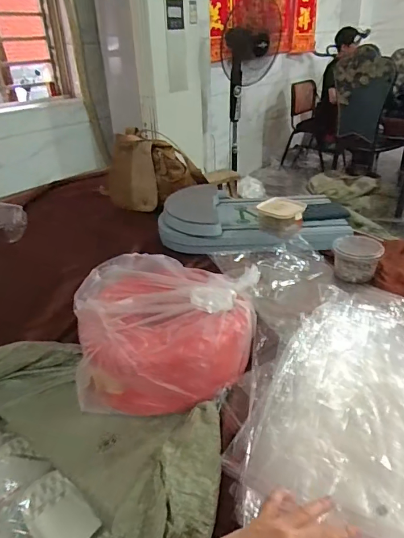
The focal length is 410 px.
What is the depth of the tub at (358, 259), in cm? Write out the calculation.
Edge pixels: (332, 251), (384, 251)
Real size: about 12.5 cm
Apparent size = 384 - 332 = 52 px
Distance = focal length * real size / apparent size = 410 * 12.5 / 52 = 98.6 cm
